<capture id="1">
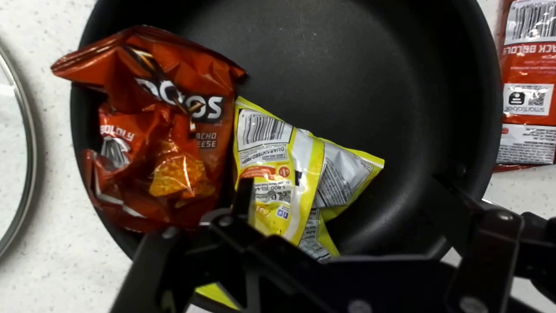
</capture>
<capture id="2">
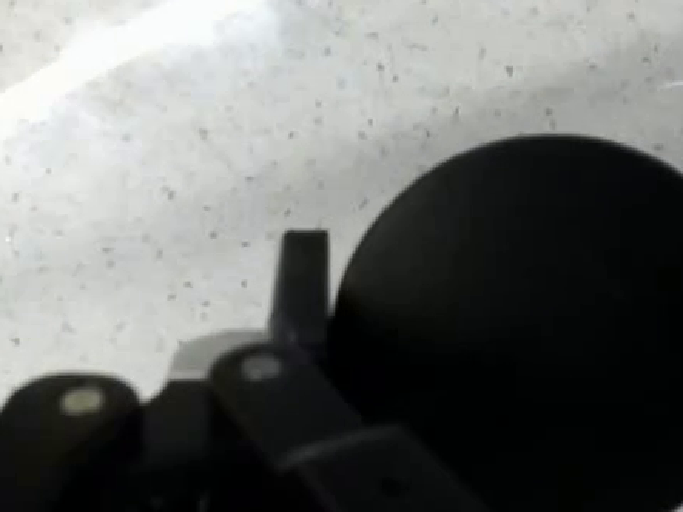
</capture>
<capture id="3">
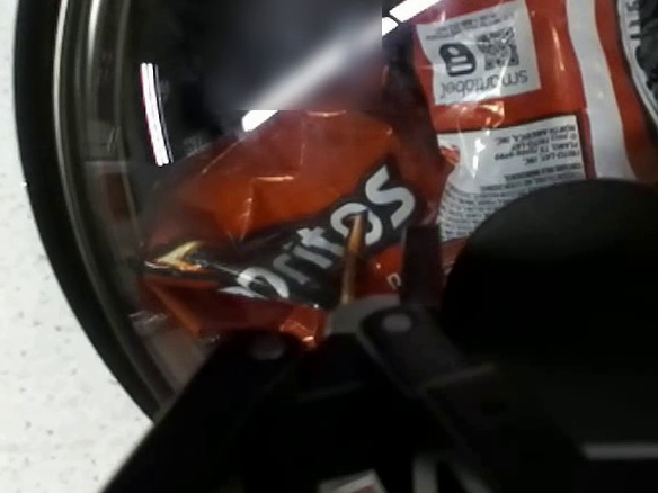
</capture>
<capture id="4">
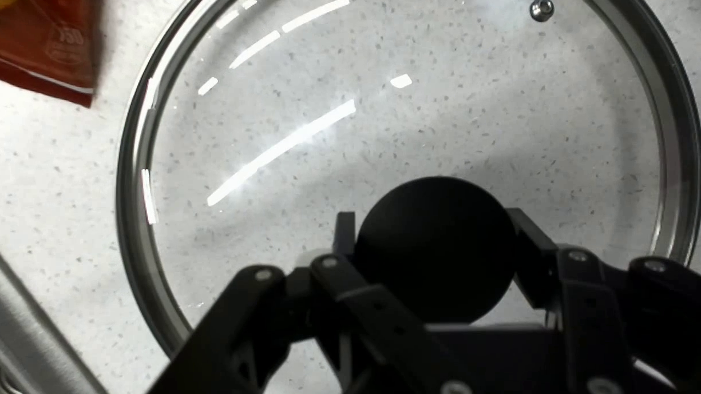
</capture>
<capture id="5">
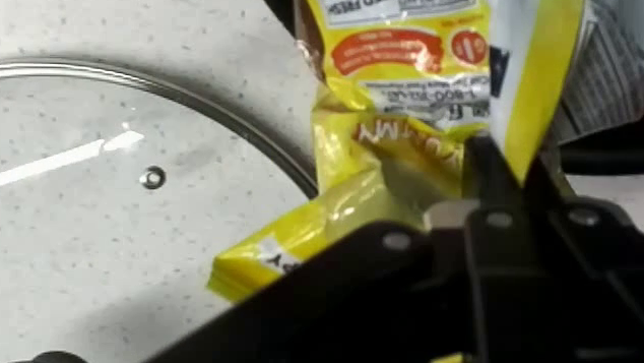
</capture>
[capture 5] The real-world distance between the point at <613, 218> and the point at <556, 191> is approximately 1.9 centimetres.
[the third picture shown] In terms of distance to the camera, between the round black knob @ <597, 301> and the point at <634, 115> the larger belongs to the point at <634, 115>.
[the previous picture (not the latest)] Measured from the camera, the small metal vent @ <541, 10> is 21.4 centimetres away.
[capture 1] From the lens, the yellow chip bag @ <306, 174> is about 21.0 centimetres away.
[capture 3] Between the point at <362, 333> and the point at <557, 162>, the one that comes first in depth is the point at <362, 333>.
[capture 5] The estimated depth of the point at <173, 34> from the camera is 31.0 centimetres.
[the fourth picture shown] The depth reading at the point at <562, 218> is 24.7 centimetres.
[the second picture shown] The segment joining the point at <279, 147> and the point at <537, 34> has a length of 8.0 centimetres.
